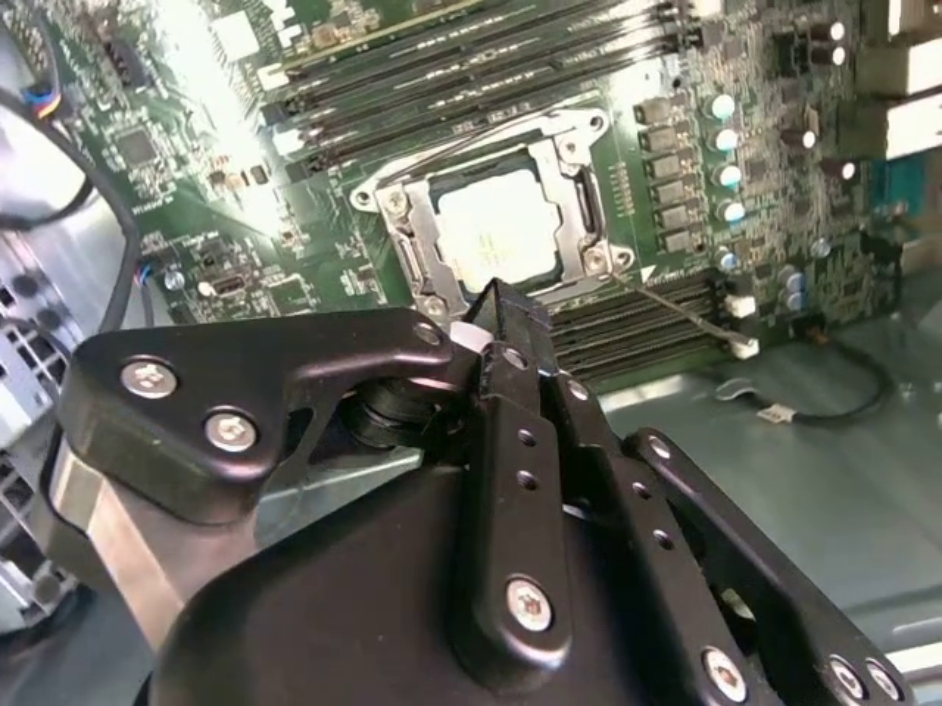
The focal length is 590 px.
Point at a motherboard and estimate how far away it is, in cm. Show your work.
Pixel: (312, 155)
Edge pixels: (124, 193), (922, 193)
Apparent span = 922 - 124 = 798 px
True span ≈ 31.7 cm
Distance = focal length × true span / apparent span = 590 × 31.7 / 798 = 23.4 cm
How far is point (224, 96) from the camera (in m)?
0.215
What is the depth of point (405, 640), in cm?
6.2
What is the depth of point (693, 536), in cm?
10.9
